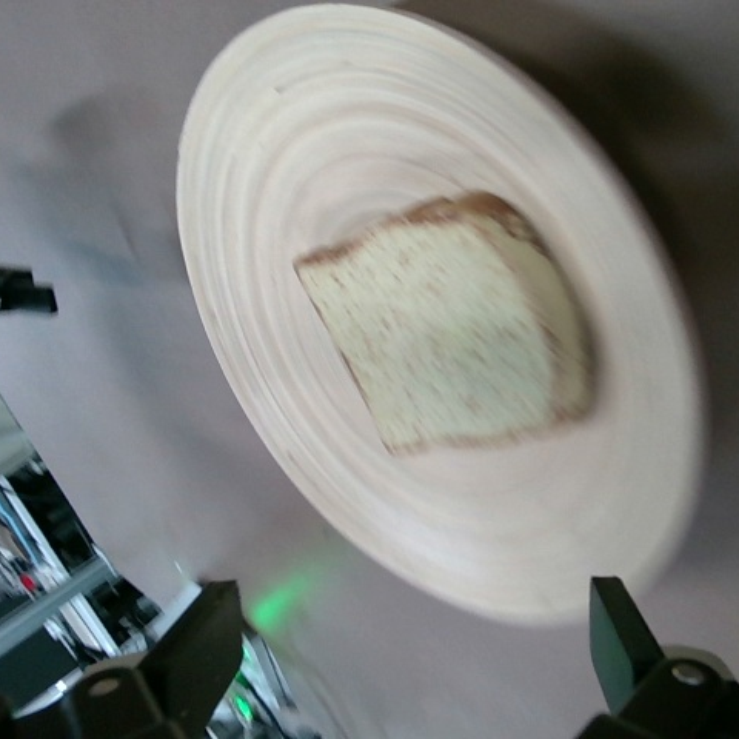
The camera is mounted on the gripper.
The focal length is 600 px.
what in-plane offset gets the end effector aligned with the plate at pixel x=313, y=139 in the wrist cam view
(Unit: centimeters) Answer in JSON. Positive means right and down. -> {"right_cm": -5.1, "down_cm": -15.1}
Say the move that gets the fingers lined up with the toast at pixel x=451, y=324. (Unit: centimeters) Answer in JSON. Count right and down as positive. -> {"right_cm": 1.1, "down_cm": -6.9}
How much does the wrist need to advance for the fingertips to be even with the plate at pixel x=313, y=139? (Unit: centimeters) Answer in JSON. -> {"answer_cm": 12.0}
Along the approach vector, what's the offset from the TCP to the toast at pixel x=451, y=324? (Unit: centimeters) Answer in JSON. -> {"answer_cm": 10.6}
